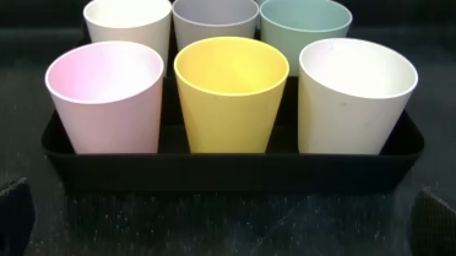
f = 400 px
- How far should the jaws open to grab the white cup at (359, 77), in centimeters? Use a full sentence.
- To fit around the white cup at (359, 77), the fingers should spread 6.5 centimeters.
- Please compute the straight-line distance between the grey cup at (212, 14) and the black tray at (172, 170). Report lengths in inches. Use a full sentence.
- The distance from the grey cup at (212, 14) to the black tray at (172, 170) is 6.4 inches.
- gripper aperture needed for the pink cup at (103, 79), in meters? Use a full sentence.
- The pink cup at (103, 79) has a width of 0.067 meters.
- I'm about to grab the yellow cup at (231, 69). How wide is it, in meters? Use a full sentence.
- The span of the yellow cup at (231, 69) from edge to edge is 0.064 meters.
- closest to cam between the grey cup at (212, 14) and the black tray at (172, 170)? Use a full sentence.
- The nearer to the camera, of the grey cup at (212, 14) and the black tray at (172, 170), is the black tray.
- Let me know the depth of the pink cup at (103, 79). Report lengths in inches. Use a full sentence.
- Measured from the camera, the pink cup at (103, 79) is 11.6 inches away.
